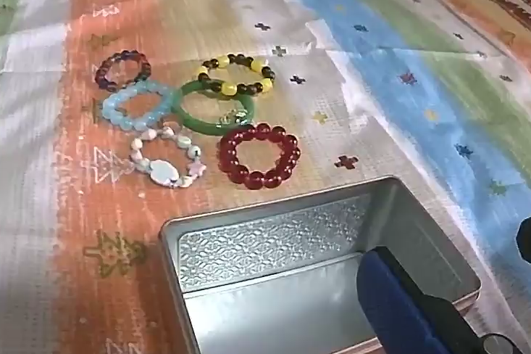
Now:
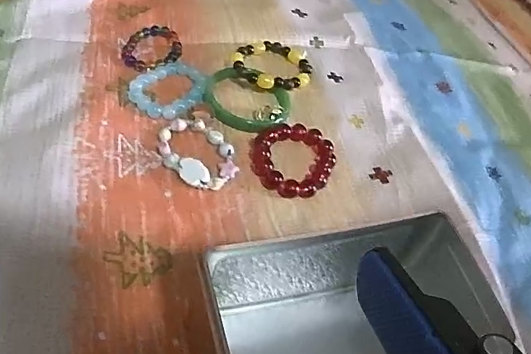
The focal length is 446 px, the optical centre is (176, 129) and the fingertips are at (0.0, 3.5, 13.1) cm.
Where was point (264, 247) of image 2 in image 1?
[218, 218]
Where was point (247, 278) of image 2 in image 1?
[212, 256]
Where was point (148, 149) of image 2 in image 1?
[121, 158]
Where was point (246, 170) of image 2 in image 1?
[214, 168]
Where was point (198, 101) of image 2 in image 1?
[167, 112]
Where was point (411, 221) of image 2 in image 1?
[364, 187]
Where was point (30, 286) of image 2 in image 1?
[15, 283]
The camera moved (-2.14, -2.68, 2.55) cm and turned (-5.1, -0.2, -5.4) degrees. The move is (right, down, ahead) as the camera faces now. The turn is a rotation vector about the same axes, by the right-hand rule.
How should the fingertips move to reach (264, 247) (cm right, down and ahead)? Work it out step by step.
In image 1: (218, 218)
Lens distortion: small
Corrected for the turn = (218, 218) rotated by (5.1, 0.2, 5.4) degrees = (212, 181)
Disparity in y = 181 − 247 = -66 px
Pixels from centre = 181 − 129 = 52 px
Depth = (focal length × move down − pixels from centre × move ahead) ÷ disparity = (446 × (-2.68) − 52 × 2.55) ÷ (-66) = (-1195.28 − 132.6) ÷ (-66) = -1327.88 ÷ (-66) = 20.1 cm
Right of the camera ≈ 4.1 cm
Down from the camera ≈ 5.5 cm
From the fingertips = (right, down, depth) − fingertips = (4.1, 5.5, 20.1) − (0.0, 3.5, 13.1) = (4.1, 2.0, 7.0) cm
Would closing now pinch that exact spot? no
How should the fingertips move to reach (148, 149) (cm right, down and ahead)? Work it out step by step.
In image 1: (121, 158)
Lens distortion: small
Corrected for the turn = (121, 158) rotated by (5.1, 0.2, 5.4) degrees = (122, 113)
Disparity in y = 113 − 149 = -36 px
Pixels from centre = 113 − 129 = -16 px
Depth = (focal length × move down − pixels from centre × move ahead) ÷ disparity = (446 × (-2.68) − (-16) × 2.55) ÷ (-36) = (-1195.28 − (-40.8)) ÷ (-36) = -1154.48 ÷ (-36) = 32.1 cm
Right of the camera = (x − centre x) × depth ÷ focal length = (148 − 176) × 32.1 ÷ 446 = -2.0 cm
Down from the camera = (y − centre y) × depth ÷ focal length = (149 − 129) × 32.1 ÷ 446 = 1.4 cm
From the fingertips = (right, down, depth) − fingertips = (-2.0, 1.4, 32.1) − (0.0, 3.5, 13.1) = (-2.0, -2.1, 19.0) cm
Would closing now pinch that exact spot? no
